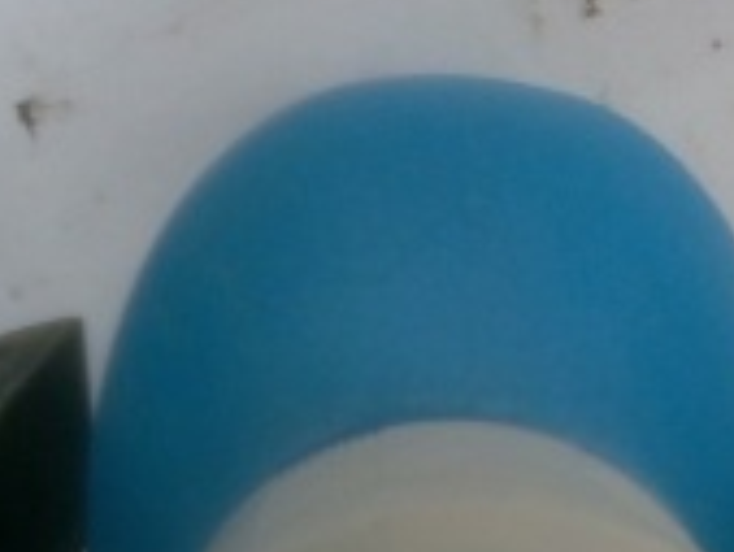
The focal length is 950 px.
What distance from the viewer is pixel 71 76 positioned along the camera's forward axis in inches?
8.64

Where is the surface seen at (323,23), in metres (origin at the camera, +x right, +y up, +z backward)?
(-0.010, 0.056, -0.218)

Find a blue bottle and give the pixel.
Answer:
(449,262)

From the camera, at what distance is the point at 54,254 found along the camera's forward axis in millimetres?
225

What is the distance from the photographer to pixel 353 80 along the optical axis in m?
0.219

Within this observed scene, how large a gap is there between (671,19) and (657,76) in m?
0.012

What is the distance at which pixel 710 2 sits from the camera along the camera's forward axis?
21.6 centimetres

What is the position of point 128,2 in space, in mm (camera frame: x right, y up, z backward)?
(-55, 62, -217)

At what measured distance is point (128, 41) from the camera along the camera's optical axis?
0.717 ft

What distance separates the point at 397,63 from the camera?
0.219 metres

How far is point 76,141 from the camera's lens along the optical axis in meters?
0.222

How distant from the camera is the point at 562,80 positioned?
219mm
